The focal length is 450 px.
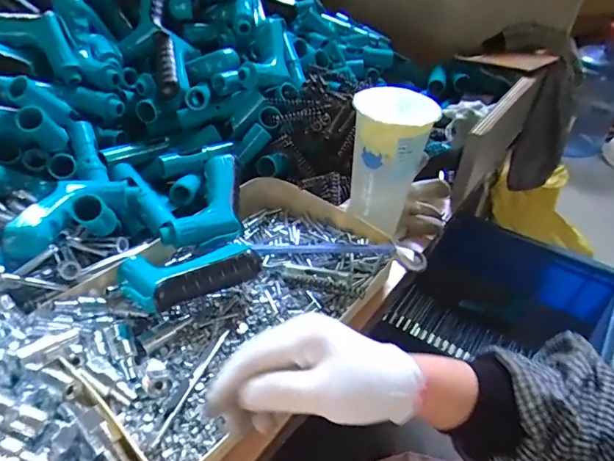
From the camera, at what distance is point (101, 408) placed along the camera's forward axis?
1.136ft

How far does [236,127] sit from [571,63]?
0.575 metres

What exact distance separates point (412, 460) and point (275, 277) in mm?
258

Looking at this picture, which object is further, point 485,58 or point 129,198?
point 485,58

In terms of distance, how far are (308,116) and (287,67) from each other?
0.110 m

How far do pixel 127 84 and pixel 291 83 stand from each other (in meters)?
0.229

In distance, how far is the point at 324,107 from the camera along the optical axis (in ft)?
1.983

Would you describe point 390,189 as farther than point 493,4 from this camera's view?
No

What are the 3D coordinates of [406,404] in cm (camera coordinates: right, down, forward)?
(6.6, 11.6, 29.8)

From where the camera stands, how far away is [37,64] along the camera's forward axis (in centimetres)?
56.2

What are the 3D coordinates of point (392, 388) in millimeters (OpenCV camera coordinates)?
(56, 104, 293)

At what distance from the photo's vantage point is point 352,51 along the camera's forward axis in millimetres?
829

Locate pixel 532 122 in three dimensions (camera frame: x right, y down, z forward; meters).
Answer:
(0.417, -0.199, 0.827)

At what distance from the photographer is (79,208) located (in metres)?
0.431

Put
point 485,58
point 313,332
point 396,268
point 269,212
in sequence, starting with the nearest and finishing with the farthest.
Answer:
1. point 313,332
2. point 396,268
3. point 269,212
4. point 485,58

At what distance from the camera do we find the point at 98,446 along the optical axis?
33.6 cm

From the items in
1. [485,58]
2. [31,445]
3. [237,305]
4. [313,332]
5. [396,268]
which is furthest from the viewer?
[485,58]

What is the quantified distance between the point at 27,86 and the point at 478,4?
0.780 m

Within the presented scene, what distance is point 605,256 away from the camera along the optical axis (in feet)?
4.817

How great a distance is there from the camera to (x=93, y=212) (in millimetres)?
433

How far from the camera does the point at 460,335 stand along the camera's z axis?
2.610 ft

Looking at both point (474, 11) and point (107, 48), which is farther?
point (474, 11)

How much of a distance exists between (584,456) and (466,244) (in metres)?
0.606
